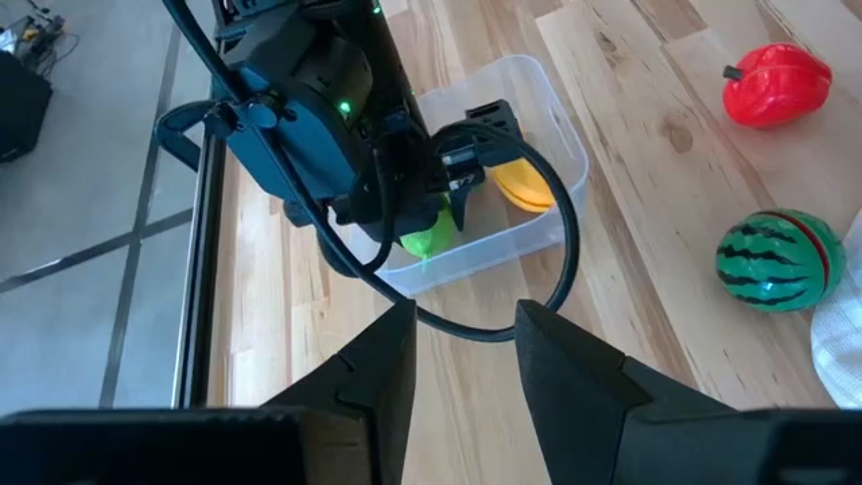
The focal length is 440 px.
If the image is read out row by row starting from the top, is the green fruit located at (779,255) reached before the pepper located at (776,89)?

no

If you index the photo as a matrix with rows counted from the top, does the pepper located at (776,89) sit in a later row than the green fruit located at (779,255)?

no

